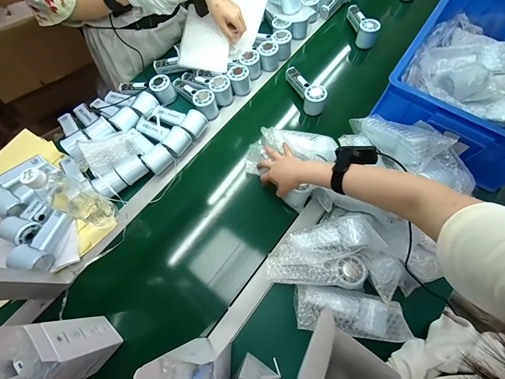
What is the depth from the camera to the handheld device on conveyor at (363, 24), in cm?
77.9
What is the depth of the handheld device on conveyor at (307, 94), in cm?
69.1
